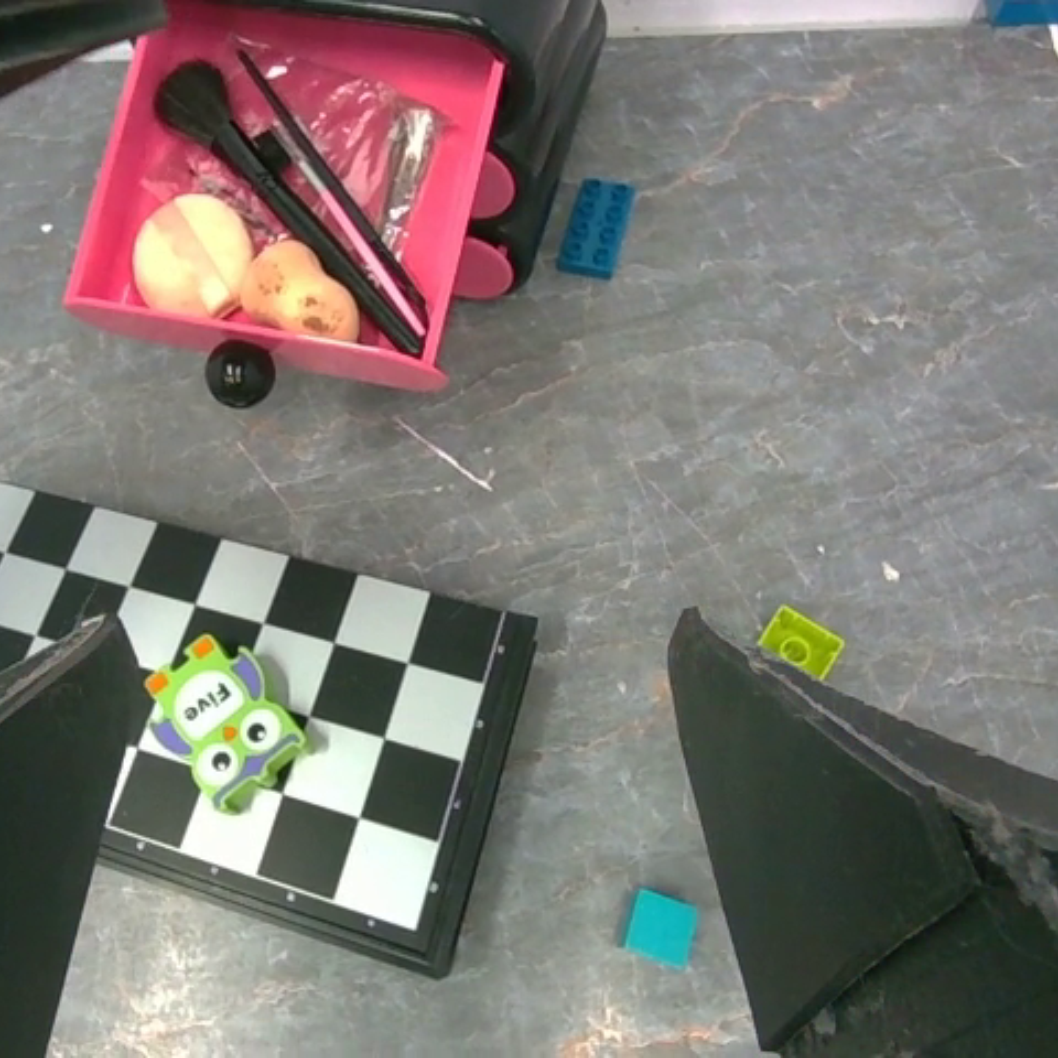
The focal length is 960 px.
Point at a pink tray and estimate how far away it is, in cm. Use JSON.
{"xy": [444, 67], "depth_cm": 42.2}
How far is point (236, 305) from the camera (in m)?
0.435
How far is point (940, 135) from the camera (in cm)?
56.6
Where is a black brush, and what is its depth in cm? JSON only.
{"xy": [190, 98], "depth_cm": 44.4}
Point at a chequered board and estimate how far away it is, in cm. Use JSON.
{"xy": [397, 662], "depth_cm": 43.3}
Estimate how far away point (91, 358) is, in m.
0.565
